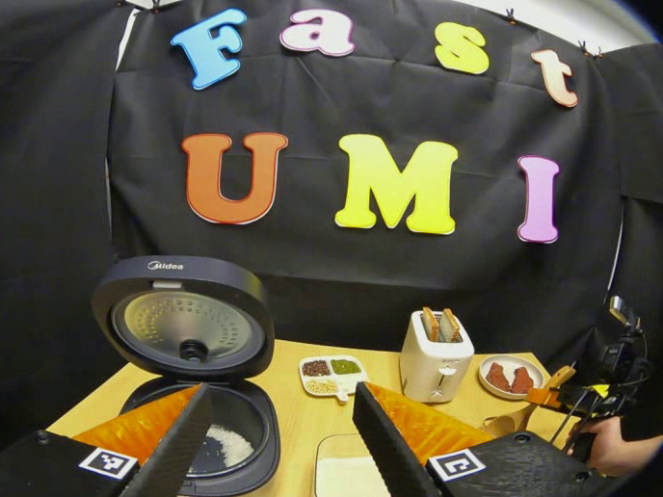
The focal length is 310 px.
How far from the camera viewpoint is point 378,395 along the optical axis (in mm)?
125

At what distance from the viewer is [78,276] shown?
696mm

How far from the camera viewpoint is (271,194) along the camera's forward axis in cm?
81.6

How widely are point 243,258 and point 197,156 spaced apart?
36.9cm

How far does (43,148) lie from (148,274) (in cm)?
75.6

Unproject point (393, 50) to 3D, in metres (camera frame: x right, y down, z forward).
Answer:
(0.205, -0.661, 0.720)

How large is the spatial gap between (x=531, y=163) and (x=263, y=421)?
95.7 centimetres

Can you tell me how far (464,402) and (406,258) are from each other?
1.479 feet

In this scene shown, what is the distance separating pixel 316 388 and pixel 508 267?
25.94 inches

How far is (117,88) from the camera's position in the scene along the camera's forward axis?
69.6 cm

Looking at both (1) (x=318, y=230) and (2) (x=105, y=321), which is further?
(1) (x=318, y=230)

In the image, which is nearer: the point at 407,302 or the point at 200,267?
the point at 200,267

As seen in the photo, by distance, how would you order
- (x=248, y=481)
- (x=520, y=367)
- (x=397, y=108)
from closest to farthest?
1. (x=248, y=481)
2. (x=520, y=367)
3. (x=397, y=108)

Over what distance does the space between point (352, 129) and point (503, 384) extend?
824 millimetres

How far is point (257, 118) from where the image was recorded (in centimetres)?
78.1

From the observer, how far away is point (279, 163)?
803 mm

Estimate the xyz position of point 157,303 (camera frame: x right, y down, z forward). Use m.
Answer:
(-0.195, 0.071, 0.302)

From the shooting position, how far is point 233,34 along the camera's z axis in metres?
0.70

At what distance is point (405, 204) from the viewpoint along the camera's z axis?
2.664ft

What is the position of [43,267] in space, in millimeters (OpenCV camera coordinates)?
(-803, 54, 581)

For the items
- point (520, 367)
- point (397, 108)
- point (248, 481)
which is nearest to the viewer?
point (248, 481)

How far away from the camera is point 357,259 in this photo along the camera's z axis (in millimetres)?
832

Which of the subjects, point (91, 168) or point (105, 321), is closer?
point (105, 321)
